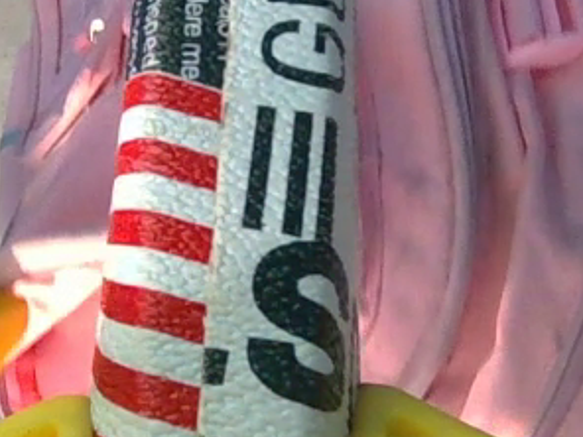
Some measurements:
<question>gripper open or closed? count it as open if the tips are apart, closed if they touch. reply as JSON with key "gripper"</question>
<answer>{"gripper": "open"}</answer>
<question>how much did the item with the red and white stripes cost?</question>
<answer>I can't tell its price from a photo.</answer>
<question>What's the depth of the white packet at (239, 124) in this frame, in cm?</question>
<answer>By my estimate, the white packet at (239, 124) is 7.8 cm from the camera.</answer>
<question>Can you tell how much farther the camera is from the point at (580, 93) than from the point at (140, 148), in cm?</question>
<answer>The additional distance from the camera to the point at (580, 93), beyond the point at (140, 148), is 16.8 cm.</answer>
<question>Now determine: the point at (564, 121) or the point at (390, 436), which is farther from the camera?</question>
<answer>Between the point at (564, 121) and the point at (390, 436), the more distant from the lens is the point at (564, 121).</answer>
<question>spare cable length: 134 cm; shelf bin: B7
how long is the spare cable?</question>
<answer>134 cm</answer>
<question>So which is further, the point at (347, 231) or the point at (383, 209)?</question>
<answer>Of the point at (347, 231) and the point at (383, 209), the more remote from the camera is the point at (383, 209).</answer>
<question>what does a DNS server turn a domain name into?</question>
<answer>An IP address</answer>
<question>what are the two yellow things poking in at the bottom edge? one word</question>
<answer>Fingers</answer>
